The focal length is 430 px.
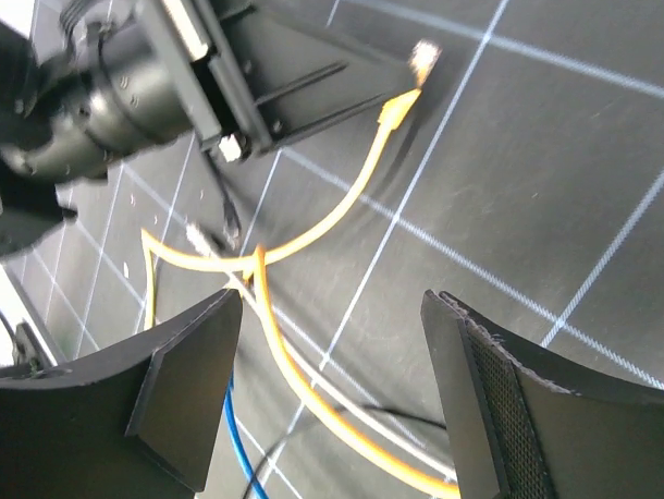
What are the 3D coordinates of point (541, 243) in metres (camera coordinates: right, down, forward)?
(0.103, -0.003, 0.206)

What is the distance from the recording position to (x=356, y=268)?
27.5 centimetres

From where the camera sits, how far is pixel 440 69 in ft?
0.77

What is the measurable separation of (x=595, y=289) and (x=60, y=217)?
0.28m

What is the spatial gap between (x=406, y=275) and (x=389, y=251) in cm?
1.8

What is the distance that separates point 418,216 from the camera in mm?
247

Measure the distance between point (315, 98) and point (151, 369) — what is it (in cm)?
16.1

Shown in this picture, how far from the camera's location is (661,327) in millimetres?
179

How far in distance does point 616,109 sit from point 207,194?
29.6cm

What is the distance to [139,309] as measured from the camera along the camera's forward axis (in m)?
0.44

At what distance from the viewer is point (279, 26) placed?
192 millimetres

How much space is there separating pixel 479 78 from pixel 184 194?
0.890ft

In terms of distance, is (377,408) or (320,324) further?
(320,324)

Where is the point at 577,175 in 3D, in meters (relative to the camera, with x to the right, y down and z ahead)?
(0.115, -0.034, 0.195)

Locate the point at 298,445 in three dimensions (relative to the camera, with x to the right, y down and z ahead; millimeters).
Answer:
(-24, 143, 312)

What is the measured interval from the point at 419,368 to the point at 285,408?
12.0 cm

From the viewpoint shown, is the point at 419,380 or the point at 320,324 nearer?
the point at 419,380

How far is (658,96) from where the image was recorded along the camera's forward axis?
0.17m

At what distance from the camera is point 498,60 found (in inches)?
8.45

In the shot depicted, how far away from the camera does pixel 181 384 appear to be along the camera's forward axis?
95 mm

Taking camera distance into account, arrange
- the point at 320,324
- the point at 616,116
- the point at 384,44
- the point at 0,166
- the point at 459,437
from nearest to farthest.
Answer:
1. the point at 459,437
2. the point at 616,116
3. the point at 0,166
4. the point at 384,44
5. the point at 320,324

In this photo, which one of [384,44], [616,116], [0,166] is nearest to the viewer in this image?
[616,116]
